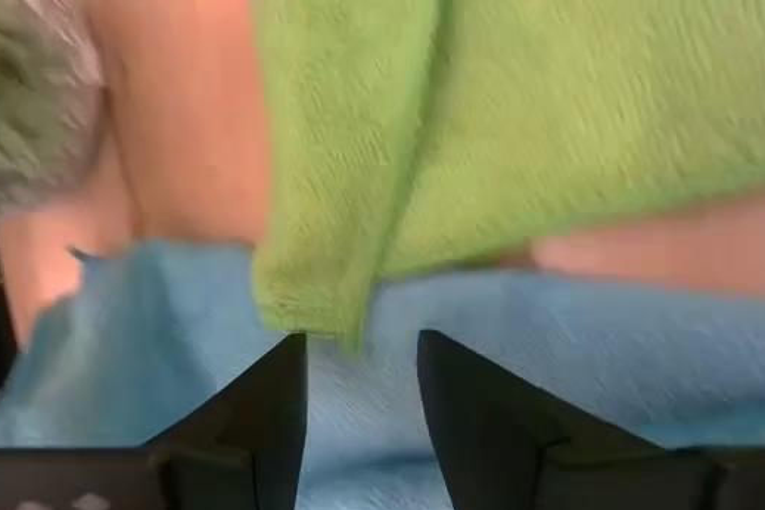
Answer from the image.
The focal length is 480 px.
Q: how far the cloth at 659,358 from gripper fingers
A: 5.8 cm.
